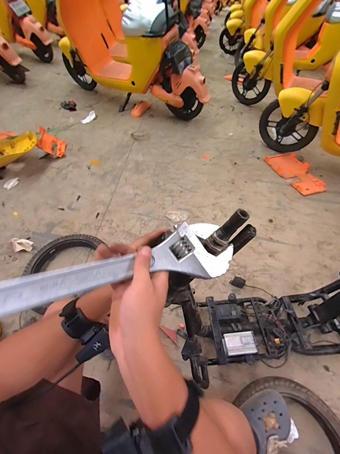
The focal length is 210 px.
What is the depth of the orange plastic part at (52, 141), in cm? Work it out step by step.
Edge pixels: (37, 131), (65, 149)
True size ≈ 21.9 cm
Apparent size = sqrt((65 - 37)^2 + (149 - 131)^2) = 33 px
Distance from the camera = focal length * true size / apparent size = 210 * 21.9 / 33 = 139.4 cm
